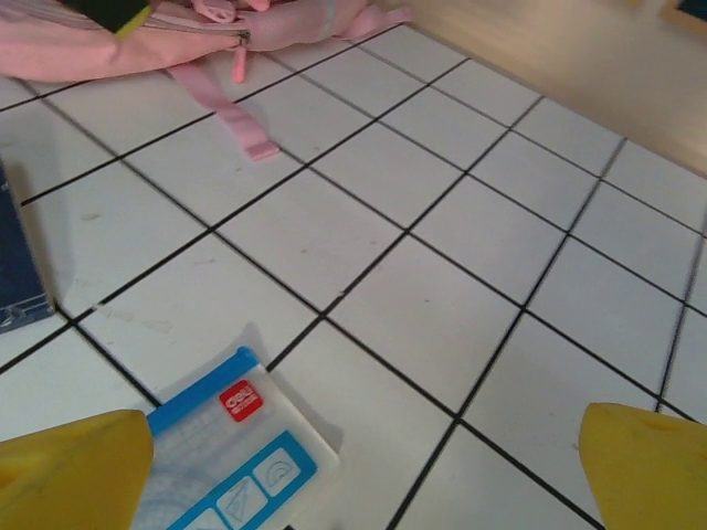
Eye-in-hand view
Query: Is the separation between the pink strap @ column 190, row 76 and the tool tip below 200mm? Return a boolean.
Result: false
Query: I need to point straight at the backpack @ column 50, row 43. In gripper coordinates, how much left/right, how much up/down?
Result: 239mm to the left, 80mm up
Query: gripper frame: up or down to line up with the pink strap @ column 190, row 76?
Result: up
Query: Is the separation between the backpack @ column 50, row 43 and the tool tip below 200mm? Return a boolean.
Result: false
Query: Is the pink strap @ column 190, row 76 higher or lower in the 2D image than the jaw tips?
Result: higher
